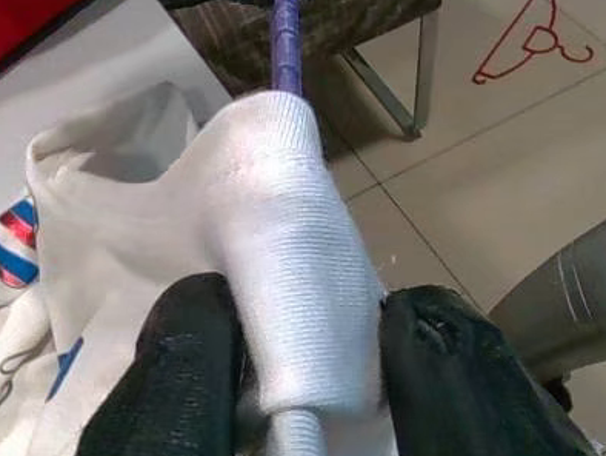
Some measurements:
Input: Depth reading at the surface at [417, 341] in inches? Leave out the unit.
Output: 3.0
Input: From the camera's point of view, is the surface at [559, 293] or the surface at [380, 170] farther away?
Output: surface at [380, 170]
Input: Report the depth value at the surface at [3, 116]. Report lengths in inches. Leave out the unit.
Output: 12.7
